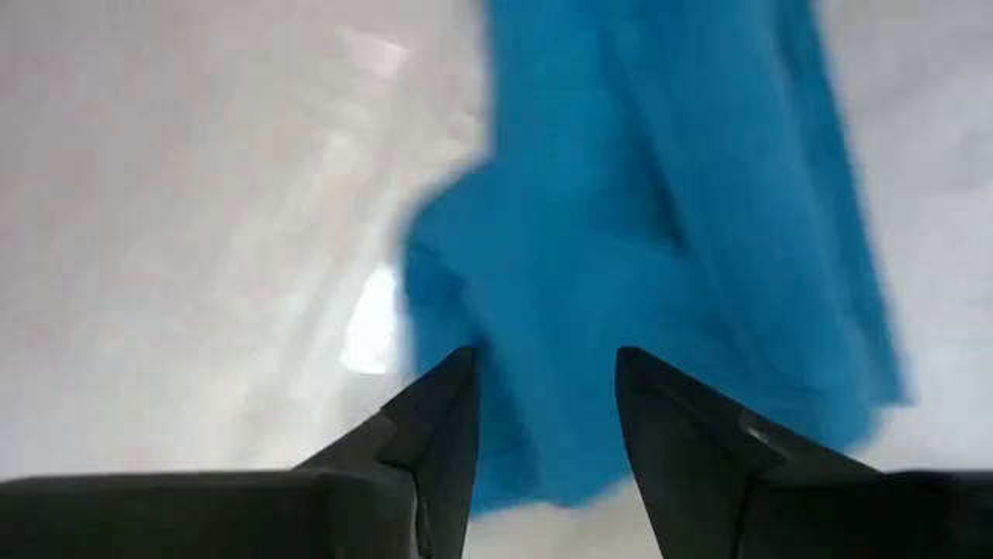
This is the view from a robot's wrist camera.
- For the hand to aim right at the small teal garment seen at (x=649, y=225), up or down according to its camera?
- Up
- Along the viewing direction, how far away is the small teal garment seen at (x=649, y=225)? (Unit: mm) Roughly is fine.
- 173 millimetres
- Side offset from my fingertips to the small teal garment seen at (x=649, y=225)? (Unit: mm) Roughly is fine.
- Right: 41 millimetres
